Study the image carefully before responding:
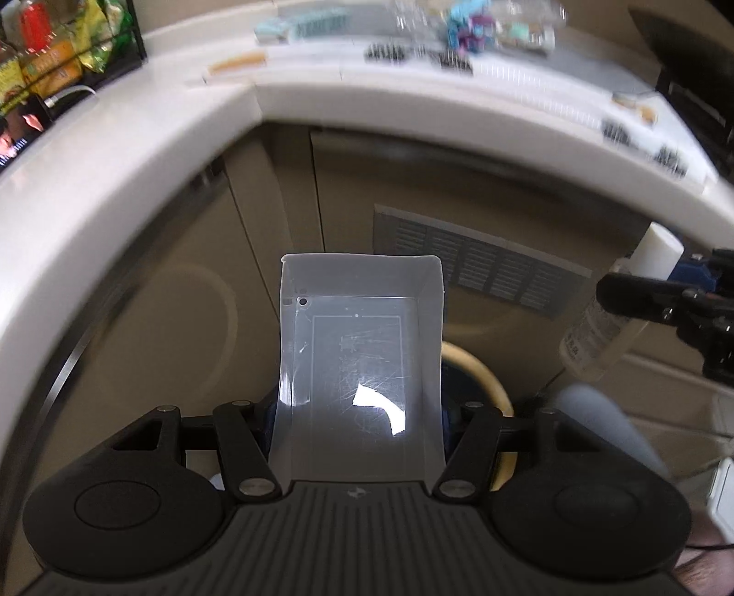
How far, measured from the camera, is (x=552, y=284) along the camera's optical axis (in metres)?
0.332

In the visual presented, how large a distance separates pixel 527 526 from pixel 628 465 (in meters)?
0.035

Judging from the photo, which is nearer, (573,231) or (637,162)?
(637,162)

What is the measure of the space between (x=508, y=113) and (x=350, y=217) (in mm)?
210

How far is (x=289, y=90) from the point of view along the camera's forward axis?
0.790 feet

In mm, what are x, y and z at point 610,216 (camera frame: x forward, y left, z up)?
(237, -222, 79)

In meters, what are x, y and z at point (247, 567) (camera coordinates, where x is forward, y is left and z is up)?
(0.038, 0.017, -0.040)

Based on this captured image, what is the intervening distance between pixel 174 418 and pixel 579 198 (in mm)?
313

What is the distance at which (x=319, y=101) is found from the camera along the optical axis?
24.1 cm

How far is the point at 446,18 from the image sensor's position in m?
0.290

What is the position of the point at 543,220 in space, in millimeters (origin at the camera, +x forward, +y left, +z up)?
(275, -167, 77)

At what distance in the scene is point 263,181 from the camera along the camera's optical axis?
0.350m

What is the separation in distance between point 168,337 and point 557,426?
304 mm

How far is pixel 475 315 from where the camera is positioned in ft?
1.406

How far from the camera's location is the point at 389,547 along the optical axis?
4.5 cm

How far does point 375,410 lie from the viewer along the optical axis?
5.06 inches

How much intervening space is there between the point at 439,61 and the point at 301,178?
0.188 metres

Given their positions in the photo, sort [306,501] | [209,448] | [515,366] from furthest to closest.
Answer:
[515,366] > [209,448] > [306,501]

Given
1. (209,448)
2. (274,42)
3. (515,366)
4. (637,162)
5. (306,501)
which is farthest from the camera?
(515,366)

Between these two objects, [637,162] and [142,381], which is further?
[142,381]

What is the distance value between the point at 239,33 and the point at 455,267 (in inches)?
19.07

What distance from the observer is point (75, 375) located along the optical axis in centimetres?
17.7
